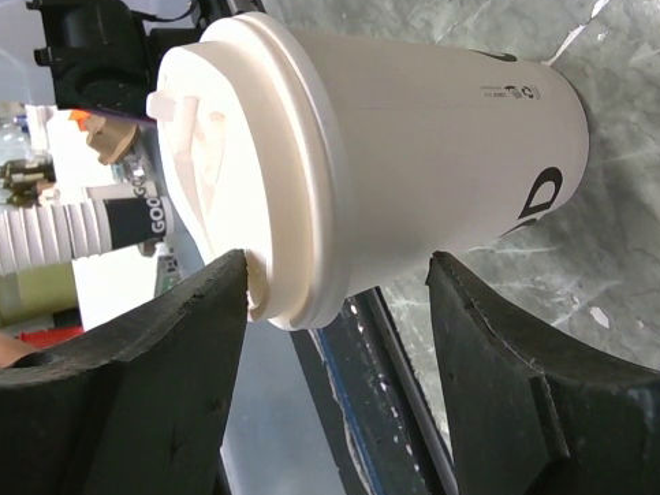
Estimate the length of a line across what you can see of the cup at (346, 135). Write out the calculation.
Actual span ≈ 12.0 cm
Opposite edges: (182, 216), (510, 55)
Apparent span = sqrt((510 - 182)^2 + (216 - 55)^2) = 365 px
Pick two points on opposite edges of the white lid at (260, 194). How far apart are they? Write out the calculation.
Actual span ≈ 8.2 cm
Opposite edges: (216, 22), (294, 327)
Apparent span = sqrt((294 - 216)^2 + (327 - 22)^2) = 315 px
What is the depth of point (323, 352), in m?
0.396
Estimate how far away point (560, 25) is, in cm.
18.9
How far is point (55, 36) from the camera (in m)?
0.386
